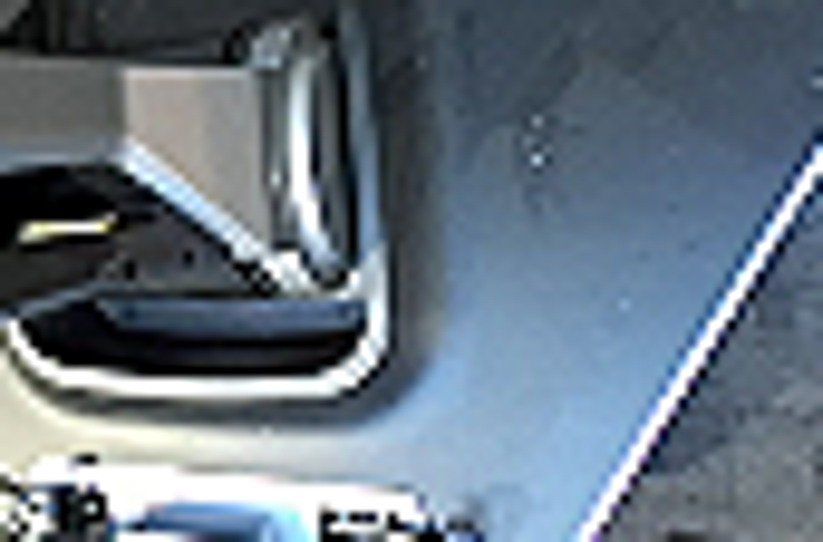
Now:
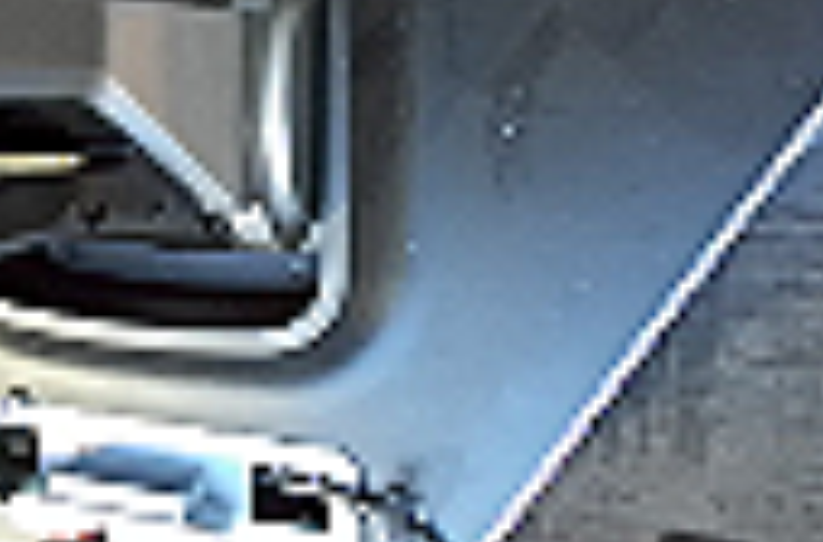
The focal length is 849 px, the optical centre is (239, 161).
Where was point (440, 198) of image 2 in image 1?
[476, 229]
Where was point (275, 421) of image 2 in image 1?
[335, 464]
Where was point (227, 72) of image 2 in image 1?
[246, 127]
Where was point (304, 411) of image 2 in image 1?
[363, 453]
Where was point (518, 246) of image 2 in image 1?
[558, 271]
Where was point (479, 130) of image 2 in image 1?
[508, 161]
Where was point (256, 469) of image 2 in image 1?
[324, 516]
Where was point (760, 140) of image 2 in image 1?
[791, 141]
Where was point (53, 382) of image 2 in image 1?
[116, 441]
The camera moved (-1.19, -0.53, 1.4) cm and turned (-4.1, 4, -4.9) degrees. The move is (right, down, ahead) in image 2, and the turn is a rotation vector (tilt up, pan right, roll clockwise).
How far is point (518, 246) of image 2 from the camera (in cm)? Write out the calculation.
In image 1: (558, 271)
Lens distortion: small
Without the rotation = (558, 271) rotated by (4.1, -4, 4.9) degrees = (482, 231)
Parallax in x = 482 - 518 = -36 px
Pixels from centre = 482 - 239 = 243 px
Depth = (focal length * move right - pixels from centre * move ahead) / parallax = (849 * (-1.19) - 243 * 1.4) / (-36) = (-1010.31 - 340.2) / (-36) = -1350.51 / (-36) = 37.5 cm
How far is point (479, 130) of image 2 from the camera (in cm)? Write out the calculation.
In image 1: (508, 161)
Lens distortion: small
Without the rotation = (508, 161) rotated by (4.1, -4, 4.9) degrees = (446, 121)
Parallax in x = 446 - 479 = -33 px
Pixels from centre = 446 - 239 = 207 px
Depth = (focal length * move right - pixels from centre * move ahead) / parallax = (849 * (-1.19) - 207 * 1.4) / (-33) = (-1010.31 - 289.8) / (-33) = -1300.11 / (-33) = 39.4 cm
